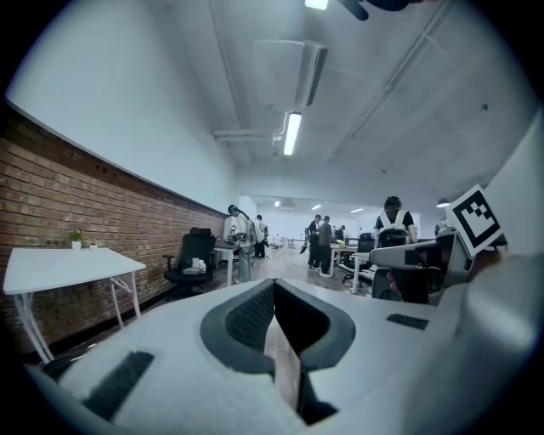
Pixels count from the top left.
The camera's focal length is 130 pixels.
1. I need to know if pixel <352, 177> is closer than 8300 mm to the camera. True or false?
True.
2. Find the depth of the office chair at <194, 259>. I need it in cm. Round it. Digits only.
151
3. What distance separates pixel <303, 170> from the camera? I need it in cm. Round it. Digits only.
386
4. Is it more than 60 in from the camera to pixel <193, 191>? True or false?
True.
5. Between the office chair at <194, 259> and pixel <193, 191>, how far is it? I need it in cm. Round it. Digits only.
103
